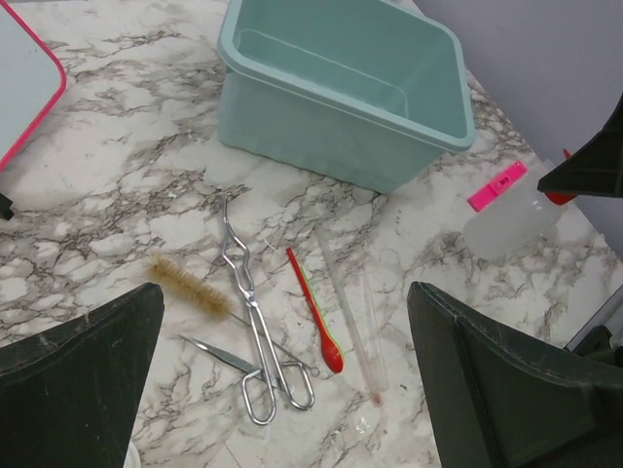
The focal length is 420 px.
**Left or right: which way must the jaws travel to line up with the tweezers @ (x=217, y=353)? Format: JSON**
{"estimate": "left"}

